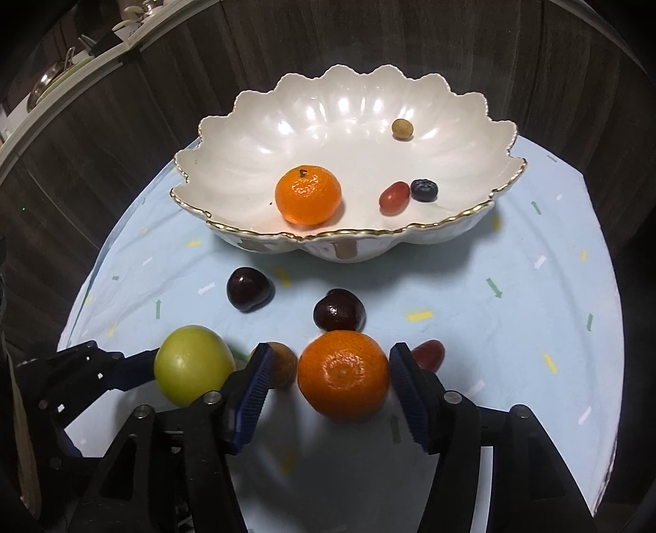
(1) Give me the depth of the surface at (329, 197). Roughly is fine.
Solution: ~16 cm
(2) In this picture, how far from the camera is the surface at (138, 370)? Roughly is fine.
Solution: ~11 cm
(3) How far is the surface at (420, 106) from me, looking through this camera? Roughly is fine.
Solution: ~22 cm
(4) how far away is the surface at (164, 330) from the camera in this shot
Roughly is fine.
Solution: ~16 cm
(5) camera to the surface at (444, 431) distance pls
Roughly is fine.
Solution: ~6 cm
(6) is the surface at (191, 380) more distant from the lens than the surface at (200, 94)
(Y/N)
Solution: N
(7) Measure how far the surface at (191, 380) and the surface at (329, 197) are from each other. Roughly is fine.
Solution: ~14 cm
